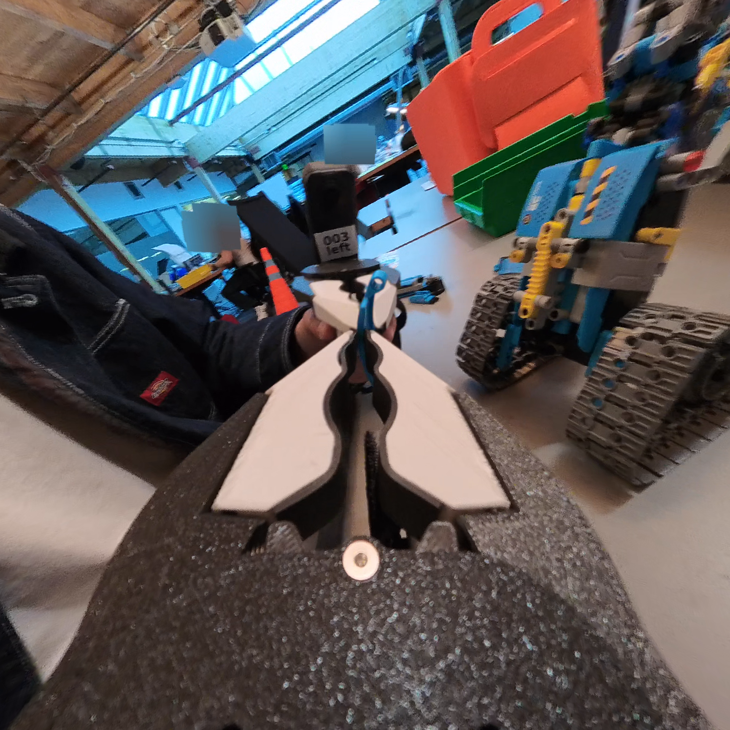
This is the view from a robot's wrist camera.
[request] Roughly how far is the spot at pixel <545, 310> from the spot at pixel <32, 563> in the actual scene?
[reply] Roughly 39.5 cm.
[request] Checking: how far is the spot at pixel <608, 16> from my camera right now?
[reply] Roughly 103.3 cm.
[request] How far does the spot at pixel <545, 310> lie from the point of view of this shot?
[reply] Roughly 19.4 cm.
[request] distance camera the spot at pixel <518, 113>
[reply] Roughly 62.2 cm.
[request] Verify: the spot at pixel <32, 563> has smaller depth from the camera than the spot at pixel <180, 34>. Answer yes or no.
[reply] Yes.
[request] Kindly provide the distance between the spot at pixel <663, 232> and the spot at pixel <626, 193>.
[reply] Roughly 3.2 cm.
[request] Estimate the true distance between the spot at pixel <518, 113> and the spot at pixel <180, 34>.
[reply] Roughly 543.9 cm.
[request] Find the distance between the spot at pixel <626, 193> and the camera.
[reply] Roughly 14.7 cm.
